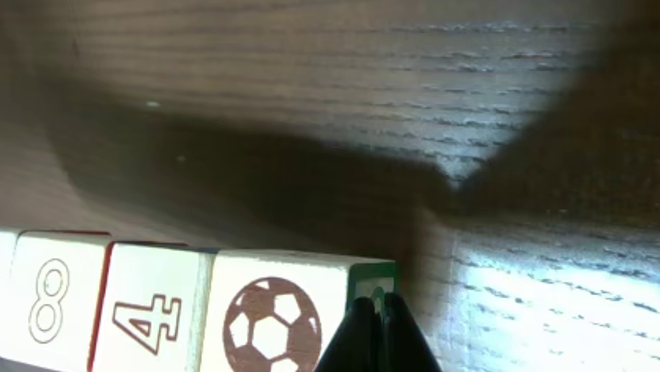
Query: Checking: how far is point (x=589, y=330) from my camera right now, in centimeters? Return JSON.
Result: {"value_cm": 9.8}
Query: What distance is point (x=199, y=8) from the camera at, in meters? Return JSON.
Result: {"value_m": 0.128}
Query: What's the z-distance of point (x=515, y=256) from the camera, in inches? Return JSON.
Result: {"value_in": 4.0}
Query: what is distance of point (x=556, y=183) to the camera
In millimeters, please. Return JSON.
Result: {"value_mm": 92}
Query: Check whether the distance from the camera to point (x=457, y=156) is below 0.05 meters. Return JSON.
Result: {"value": false}
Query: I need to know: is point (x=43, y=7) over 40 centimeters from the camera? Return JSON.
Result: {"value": false}
